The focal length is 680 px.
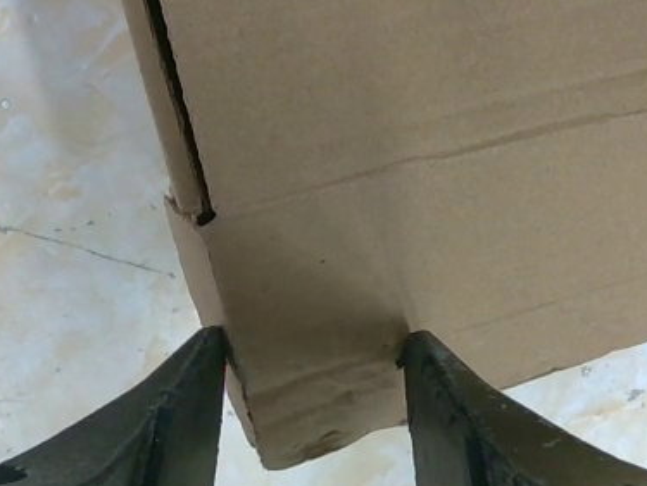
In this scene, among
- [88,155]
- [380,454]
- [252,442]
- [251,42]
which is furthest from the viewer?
[380,454]

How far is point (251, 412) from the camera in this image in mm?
148

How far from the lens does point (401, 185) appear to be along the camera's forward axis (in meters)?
0.144

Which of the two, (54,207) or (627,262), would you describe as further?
(54,207)

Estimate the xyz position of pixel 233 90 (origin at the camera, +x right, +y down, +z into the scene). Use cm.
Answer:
(-1.8, -3.0, 13.4)

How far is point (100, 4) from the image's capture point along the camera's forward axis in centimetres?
18.7

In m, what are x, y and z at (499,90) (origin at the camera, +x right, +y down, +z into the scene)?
(0.038, -0.033, 0.146)

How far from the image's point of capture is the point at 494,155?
148 mm

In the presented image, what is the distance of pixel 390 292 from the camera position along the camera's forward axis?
0.148m

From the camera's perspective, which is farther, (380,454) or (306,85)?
(380,454)

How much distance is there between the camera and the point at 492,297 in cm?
15.4

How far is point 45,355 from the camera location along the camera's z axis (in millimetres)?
207

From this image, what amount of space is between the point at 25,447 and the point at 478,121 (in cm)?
17.1

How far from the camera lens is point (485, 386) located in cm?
11.0

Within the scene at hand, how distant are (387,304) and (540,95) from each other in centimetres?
5.7

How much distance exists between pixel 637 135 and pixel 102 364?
0.166 metres

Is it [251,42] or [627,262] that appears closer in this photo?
[251,42]

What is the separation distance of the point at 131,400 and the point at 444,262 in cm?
7.6

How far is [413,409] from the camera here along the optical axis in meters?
0.141

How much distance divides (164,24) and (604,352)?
0.418ft

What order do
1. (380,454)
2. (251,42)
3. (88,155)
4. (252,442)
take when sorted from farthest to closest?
(380,454) → (88,155) → (252,442) → (251,42)

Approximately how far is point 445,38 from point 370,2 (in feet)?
0.058

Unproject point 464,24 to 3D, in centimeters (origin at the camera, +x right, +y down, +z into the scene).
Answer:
(3.0, -4.6, 14.3)
